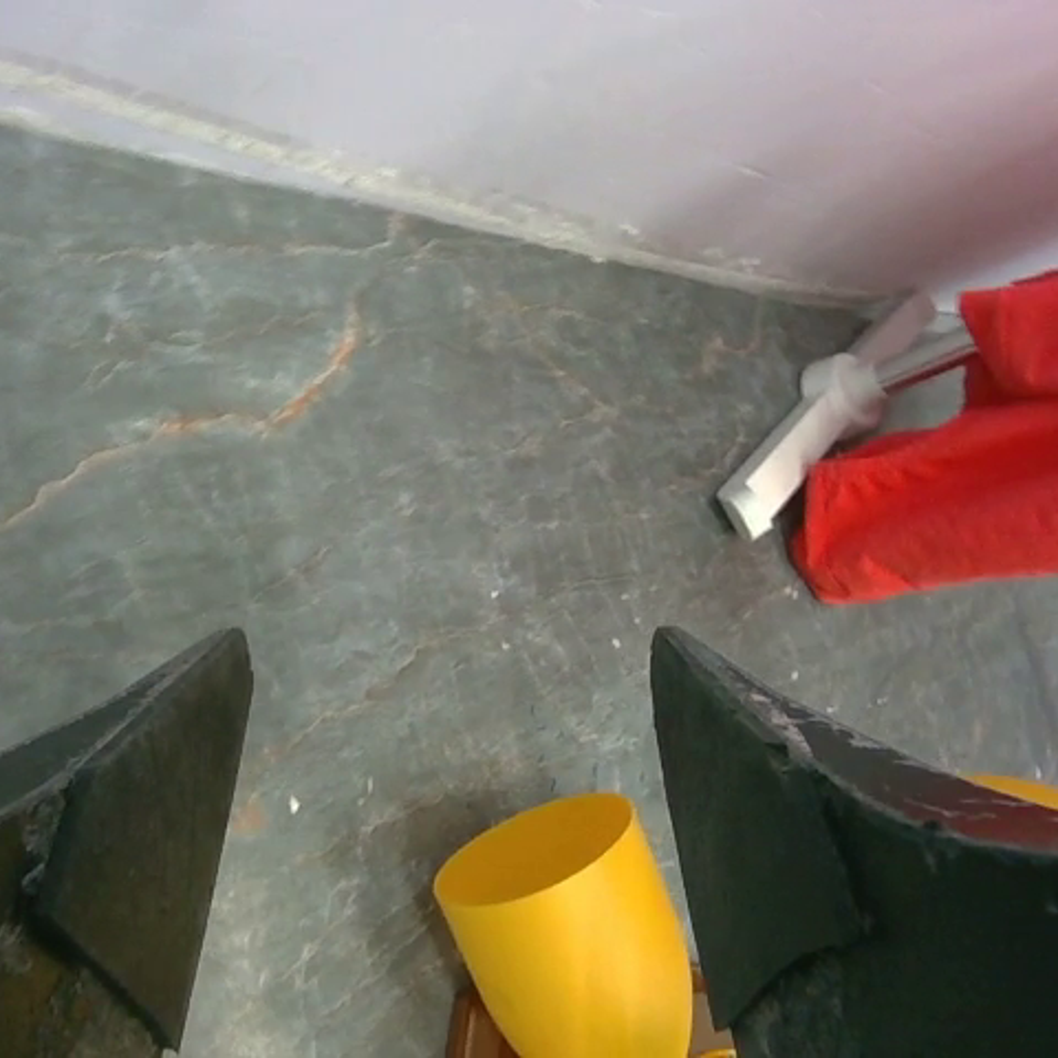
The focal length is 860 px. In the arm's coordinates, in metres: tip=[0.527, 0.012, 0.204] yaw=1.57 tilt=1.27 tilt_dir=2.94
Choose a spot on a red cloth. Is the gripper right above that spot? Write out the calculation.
Red cloth: at (1030, 486)
Spot straight below the gripper: (151, 733)
Gap right in the picture ≈ 0.392 m
Gap up in the picture ≈ 0.131 m
Picture right, in the arm's axes = (cos(yaw), sin(yaw)) = (cos(1.57), sin(1.57)) = (0.001, 1.000)
Picture up, in the arm's axes = (-sin(yaw), cos(yaw)) = (-1.000, 0.001)
Move = gap right × picture right + gap up × picture up = 0.392 × (0.001, 1.000) + 0.131 × (-1.000, 0.001) = (-0.131, 0.392) m
Target = tip + move = (0.527, 0.012) + (-0.131, 0.392) = (0.396, 0.404) m
Distance to move = √((-0.131)² + 0.392²) = 0.413 m
Lined up (within 0.02 m)? 0.413 ≥ 0.02, so no
